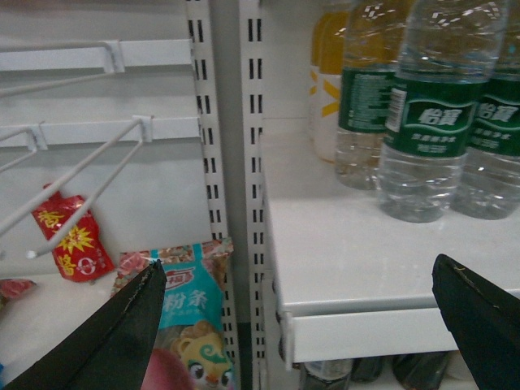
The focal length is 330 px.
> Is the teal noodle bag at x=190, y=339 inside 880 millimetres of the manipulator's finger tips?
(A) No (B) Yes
(B)
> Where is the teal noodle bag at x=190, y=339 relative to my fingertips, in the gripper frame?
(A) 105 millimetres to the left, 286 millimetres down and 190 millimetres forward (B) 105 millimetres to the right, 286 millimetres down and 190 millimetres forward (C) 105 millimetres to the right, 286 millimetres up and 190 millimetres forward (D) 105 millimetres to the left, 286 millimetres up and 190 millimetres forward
(A)
